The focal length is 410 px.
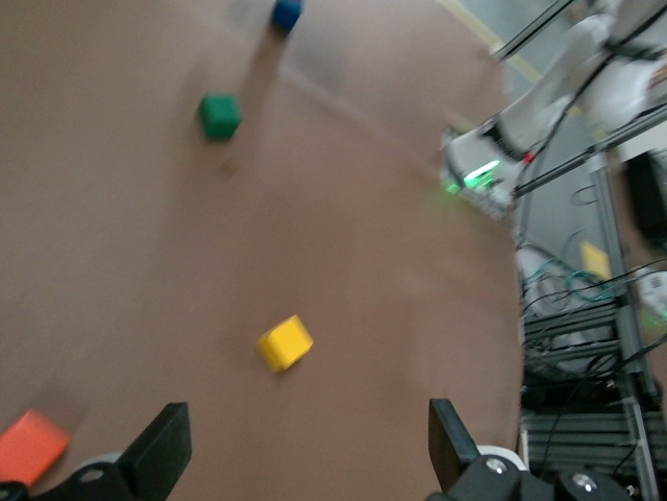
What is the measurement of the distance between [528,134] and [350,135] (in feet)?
1.563

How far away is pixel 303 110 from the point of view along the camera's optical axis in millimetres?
830

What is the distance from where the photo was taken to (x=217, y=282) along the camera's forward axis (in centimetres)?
59.9

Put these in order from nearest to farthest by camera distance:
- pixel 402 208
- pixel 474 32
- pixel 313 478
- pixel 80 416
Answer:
pixel 80 416 < pixel 313 478 < pixel 402 208 < pixel 474 32

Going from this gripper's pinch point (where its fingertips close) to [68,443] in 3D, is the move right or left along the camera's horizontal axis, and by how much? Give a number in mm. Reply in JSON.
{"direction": "left", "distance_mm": 260}

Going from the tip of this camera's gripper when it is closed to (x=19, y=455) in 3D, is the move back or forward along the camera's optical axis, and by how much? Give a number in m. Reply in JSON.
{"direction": "forward", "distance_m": 0.216}

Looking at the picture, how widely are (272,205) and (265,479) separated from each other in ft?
1.384

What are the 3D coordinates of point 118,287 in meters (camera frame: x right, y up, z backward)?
(-0.285, -0.042, -0.524)

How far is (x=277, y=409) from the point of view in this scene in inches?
22.77

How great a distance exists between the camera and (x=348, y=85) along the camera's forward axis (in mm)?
941

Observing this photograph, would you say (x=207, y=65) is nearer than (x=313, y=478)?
No

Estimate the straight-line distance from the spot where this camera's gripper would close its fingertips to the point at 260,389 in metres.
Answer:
0.442

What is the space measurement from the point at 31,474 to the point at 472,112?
127.4 centimetres

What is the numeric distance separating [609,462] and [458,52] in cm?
145.7

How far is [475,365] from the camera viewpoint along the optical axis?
833 millimetres

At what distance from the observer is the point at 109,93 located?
61.5 centimetres

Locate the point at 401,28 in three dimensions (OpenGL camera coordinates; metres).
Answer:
(0.191, 0.665, -1.179)

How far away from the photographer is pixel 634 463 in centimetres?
125.9

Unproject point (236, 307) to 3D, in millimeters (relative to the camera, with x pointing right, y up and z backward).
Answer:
(-149, -78, -599)

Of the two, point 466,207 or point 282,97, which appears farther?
point 466,207

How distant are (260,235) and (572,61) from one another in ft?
2.584

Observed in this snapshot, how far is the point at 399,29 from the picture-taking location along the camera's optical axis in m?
1.171

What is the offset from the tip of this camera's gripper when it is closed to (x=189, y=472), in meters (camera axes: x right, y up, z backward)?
(-0.171, -0.204, -0.327)

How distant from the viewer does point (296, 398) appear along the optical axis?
0.599 metres

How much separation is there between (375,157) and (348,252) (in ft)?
0.867

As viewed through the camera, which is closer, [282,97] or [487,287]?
[282,97]

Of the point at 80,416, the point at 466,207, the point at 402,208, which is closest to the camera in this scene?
the point at 80,416
